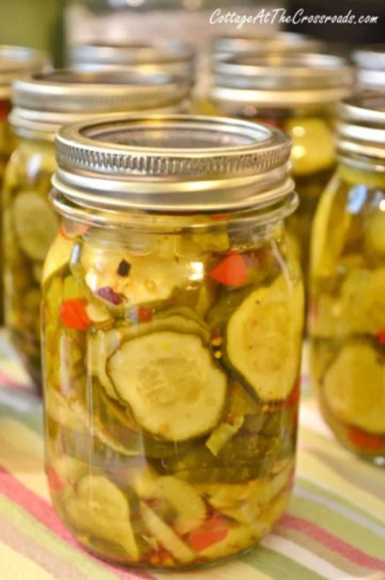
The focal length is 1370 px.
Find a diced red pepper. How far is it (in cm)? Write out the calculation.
Location: (230, 271)
Endpoints: (210, 277), (245, 265)
Size in the image = √((245 - 210)² + (277 - 265)²) = 37 px
Actual size ≈ 1.2 cm
Distance = focal length × actual size / size in the image = 1370 × 1.2 / 37 = 44.4 cm
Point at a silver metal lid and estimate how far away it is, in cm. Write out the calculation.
Location: (173, 163)
Endpoints: (58, 161), (290, 165)
Size in the image = √((290 - 58)² + (165 - 161)²) = 232 px
Actual size ≈ 7.1 cm
Distance = focal length × actual size / size in the image = 1370 × 7.1 / 232 = 41.9 cm
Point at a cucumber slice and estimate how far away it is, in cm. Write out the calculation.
Location: (268, 338)
Endpoints: (259, 398), (277, 278)
Size in the image = √((277 - 259)² + (398 - 278)²) = 121 px
Actual size ≈ 3.9 cm
Distance = focal length × actual size / size in the image = 1370 × 3.9 / 121 = 44.2 cm
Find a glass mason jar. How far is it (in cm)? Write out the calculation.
Location: (171, 338)
Endpoints: (167, 567), (175, 115)
Size in the image = √((175 - 167)² + (567 - 115)²) = 452 px
Actual size ≈ 14.3 cm
Distance = focal length × actual size / size in the image = 1370 × 14.3 / 452 = 43.3 cm
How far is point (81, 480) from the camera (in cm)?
44.6
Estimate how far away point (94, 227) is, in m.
0.433
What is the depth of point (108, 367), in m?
0.426
